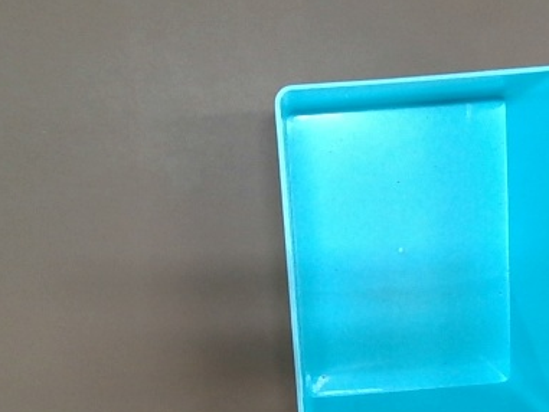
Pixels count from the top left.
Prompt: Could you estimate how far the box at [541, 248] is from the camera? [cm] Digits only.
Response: 50.4

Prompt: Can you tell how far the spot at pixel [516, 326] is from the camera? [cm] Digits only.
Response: 55.7

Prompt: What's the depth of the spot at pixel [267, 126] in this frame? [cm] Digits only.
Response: 56.3

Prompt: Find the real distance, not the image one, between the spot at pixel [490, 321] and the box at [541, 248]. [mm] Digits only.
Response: 109

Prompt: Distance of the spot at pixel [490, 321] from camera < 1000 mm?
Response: yes

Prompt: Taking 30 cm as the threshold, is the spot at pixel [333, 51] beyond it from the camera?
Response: yes

